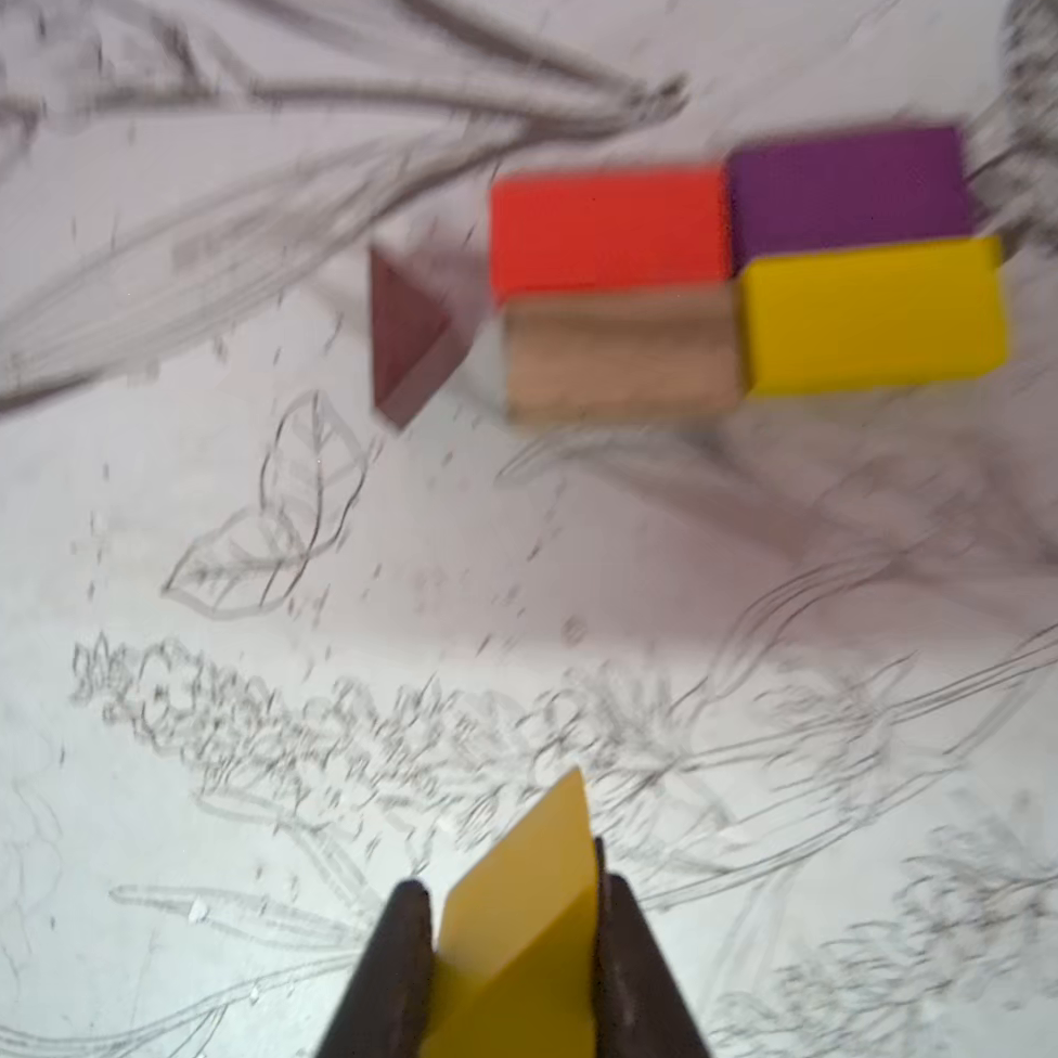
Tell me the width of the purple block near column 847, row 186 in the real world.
Just about 1 inch.

